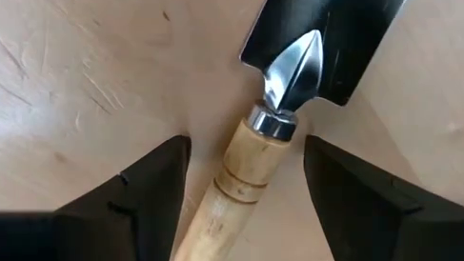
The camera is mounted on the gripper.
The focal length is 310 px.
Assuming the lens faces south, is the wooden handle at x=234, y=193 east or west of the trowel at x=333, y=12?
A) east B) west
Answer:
A) east
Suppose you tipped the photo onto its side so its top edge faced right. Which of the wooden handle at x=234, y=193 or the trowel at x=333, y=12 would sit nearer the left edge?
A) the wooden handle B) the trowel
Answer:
A) the wooden handle
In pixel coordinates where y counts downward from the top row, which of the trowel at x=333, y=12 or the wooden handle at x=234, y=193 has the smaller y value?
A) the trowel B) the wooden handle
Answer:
A) the trowel
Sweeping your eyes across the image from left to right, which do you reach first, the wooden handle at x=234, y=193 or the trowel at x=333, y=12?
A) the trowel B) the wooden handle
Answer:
B) the wooden handle
